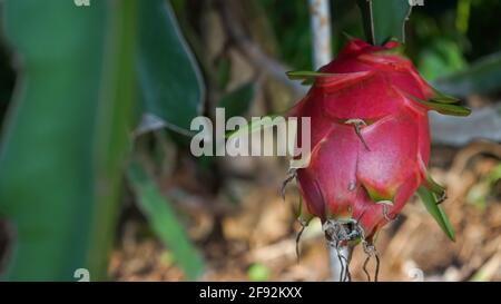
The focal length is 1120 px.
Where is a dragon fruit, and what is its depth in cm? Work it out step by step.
Pixel: (367, 136)
Edges: (363, 236), (387, 42)
Apparent span = √((387 − 363)² + (236 − 42)²) = 195 px
Physical span ≈ 11.0 cm
Distance = focal length × physical span / apparent span = 1120 × 11.0 / 195 = 63.2 cm
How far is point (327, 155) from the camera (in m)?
0.626
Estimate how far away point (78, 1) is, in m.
0.752
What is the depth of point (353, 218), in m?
0.629
